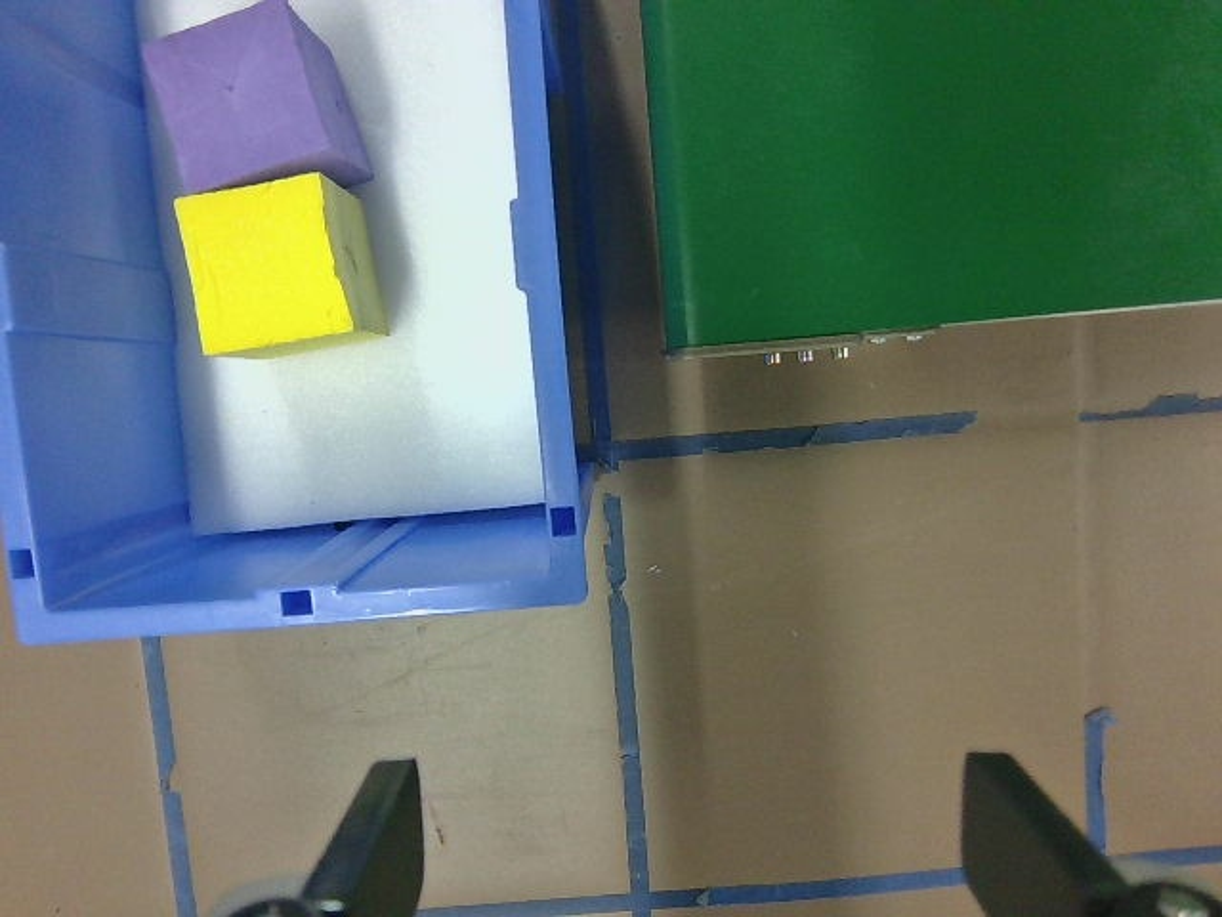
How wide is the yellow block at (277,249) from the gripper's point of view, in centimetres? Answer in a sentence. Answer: The real width of the yellow block at (277,249) is roughly 7.5 cm.
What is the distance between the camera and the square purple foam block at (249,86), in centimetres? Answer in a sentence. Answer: From where the picture was taken, the square purple foam block at (249,86) is about 33.7 cm away.
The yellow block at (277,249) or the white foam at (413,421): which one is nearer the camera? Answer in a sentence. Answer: Of the yellow block at (277,249) and the white foam at (413,421), the one in front from the camera's view is the yellow block.
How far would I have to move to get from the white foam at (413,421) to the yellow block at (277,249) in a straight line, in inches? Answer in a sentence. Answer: Taking depth into account, the white foam at (413,421) and the yellow block at (277,249) are 3.9 in apart.
